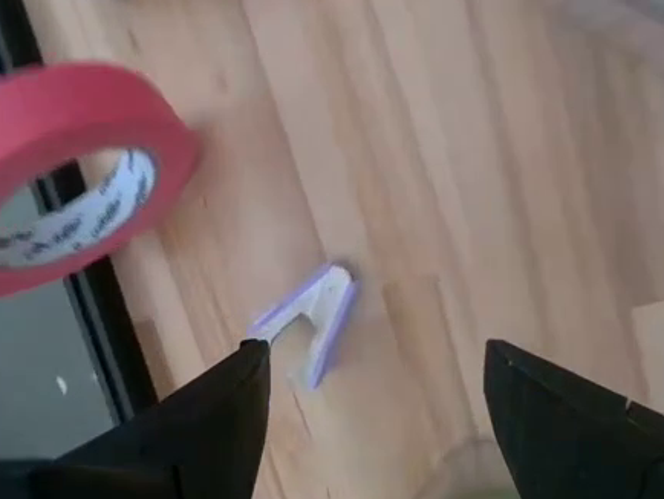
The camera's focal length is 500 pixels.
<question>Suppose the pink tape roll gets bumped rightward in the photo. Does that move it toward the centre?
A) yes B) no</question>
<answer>A)</answer>
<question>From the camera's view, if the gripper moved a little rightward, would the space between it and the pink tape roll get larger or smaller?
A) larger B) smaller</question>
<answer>A)</answer>
